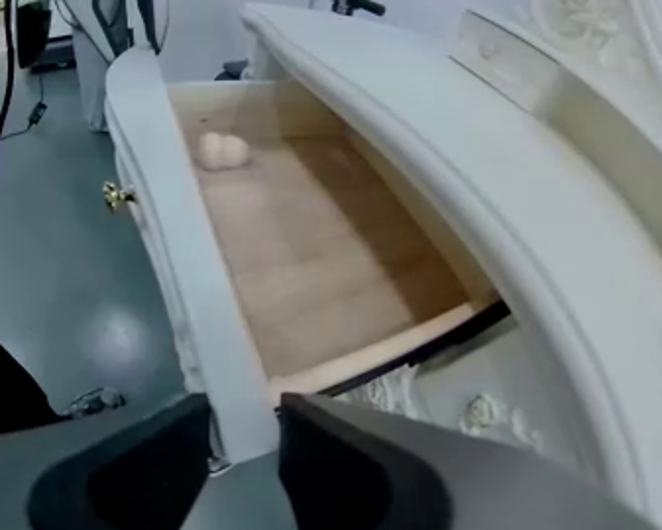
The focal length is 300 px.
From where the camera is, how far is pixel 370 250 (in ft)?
0.993

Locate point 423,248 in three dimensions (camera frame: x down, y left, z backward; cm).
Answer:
(-1.7, -10.1, -33.0)

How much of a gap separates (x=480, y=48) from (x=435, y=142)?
32.3 cm

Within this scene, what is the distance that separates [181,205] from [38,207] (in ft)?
4.124

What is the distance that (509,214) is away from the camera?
16.0 centimetres

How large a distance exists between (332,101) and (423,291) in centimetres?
19.3

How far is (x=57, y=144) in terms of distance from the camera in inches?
37.41

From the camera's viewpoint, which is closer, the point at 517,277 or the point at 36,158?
the point at 517,277

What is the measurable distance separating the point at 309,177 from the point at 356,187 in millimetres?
58

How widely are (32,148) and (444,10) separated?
1704 mm

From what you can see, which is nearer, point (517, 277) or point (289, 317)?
point (517, 277)

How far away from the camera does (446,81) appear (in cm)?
30.2

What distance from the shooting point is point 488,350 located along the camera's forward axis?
19.1cm

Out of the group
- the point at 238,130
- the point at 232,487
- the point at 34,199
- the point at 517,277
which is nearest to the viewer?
the point at 517,277

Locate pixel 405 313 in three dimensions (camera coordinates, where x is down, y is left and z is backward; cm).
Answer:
(4.3, -6.8, -27.5)

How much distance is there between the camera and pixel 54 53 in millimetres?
1151

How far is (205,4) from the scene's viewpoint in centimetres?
62.4

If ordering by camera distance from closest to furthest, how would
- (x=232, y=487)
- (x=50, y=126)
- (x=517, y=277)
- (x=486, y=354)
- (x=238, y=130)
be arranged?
(x=517, y=277) → (x=486, y=354) → (x=238, y=130) → (x=232, y=487) → (x=50, y=126)

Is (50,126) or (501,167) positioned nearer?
(501,167)

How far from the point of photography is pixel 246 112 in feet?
1.016

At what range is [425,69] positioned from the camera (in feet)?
1.003

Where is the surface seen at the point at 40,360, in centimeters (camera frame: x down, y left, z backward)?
(29.9, 80.5, -56.8)

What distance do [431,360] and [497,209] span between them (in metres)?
0.140
